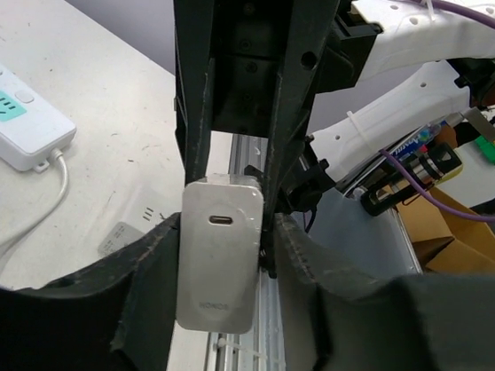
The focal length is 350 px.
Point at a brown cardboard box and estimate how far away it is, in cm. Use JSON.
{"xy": [452, 244], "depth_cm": 98.7}
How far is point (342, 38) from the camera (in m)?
0.28
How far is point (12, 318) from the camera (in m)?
0.04
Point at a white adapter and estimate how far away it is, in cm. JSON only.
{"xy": [223, 204], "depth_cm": 12.3}
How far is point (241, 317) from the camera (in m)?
0.13
